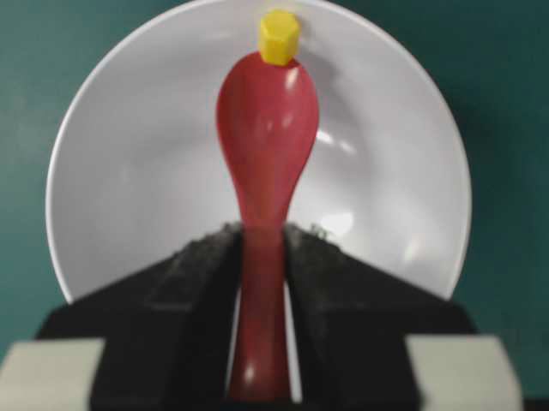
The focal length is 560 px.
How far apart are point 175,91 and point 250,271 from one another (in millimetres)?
104

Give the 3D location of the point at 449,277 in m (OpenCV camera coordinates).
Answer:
(0.061, 0.022, 0.190)

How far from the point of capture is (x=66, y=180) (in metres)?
0.211

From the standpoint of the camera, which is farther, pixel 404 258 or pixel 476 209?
pixel 476 209

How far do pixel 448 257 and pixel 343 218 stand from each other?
0.202 ft

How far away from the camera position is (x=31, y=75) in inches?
11.05

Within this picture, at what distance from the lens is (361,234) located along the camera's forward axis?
0.241 meters

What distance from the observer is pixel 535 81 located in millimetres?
253

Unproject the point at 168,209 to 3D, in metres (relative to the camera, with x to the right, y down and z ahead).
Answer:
(-0.046, -0.002, 0.248)

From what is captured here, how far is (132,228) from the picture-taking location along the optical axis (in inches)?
9.32

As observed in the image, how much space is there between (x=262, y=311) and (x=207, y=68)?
0.381 feet

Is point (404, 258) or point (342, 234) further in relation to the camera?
point (342, 234)

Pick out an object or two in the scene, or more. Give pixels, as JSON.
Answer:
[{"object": "red spoon", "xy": [265, 128]}]

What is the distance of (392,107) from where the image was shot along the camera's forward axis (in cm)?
21.6

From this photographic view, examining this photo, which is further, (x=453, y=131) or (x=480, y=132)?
(x=480, y=132)

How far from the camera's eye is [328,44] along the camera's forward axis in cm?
21.4

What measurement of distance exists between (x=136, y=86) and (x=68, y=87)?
76 millimetres

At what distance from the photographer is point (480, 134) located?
0.255 meters
